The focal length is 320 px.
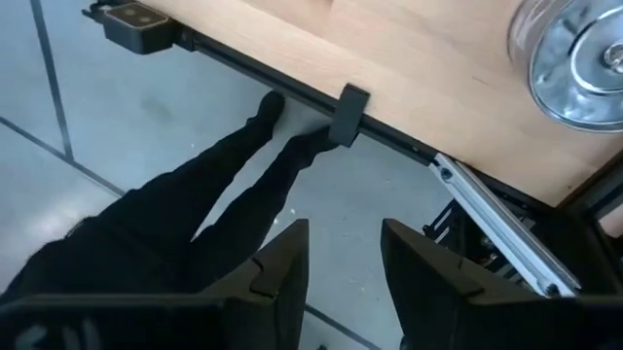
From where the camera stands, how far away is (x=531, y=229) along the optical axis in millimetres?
286

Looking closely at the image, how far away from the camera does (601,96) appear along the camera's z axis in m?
0.156

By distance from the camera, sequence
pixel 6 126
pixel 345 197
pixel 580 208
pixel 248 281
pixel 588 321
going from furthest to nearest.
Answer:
pixel 6 126 > pixel 345 197 > pixel 580 208 > pixel 248 281 > pixel 588 321

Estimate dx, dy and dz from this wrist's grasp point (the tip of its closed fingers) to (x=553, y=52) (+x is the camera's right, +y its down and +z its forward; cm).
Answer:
(10.8, -8.0, 4.5)

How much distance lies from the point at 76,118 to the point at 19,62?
1.447 feet

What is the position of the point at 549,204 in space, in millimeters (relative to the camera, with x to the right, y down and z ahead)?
(214, 26, 283)

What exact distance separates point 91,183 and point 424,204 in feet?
7.721

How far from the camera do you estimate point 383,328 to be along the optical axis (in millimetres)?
1853

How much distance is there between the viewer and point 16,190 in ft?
9.414

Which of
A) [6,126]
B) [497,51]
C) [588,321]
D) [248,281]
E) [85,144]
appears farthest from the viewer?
[6,126]

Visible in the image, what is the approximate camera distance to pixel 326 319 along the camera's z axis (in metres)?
2.020

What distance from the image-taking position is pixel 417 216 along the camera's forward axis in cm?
137.0

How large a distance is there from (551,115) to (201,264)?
0.691 metres

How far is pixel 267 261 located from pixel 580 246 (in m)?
0.273

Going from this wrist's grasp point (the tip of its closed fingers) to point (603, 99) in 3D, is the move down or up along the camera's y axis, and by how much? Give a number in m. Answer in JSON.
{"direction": "up", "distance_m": 0.057}

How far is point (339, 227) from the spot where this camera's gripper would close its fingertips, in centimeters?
149.7

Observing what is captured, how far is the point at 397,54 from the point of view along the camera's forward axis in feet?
0.870

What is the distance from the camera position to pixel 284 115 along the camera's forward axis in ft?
4.513

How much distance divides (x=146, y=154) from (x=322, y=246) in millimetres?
1199

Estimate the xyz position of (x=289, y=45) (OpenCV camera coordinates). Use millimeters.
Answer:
(-22, -123, 295)

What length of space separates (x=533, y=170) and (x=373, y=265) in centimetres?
143.6

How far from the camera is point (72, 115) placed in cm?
199.0

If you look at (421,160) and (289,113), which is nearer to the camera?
(421,160)

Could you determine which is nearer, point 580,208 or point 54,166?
point 580,208

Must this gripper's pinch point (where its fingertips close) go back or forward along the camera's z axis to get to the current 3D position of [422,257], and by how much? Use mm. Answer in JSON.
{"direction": "back", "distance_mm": 35}

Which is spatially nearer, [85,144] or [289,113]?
[289,113]

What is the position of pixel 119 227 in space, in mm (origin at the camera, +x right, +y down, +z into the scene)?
(-396, 106, 641)
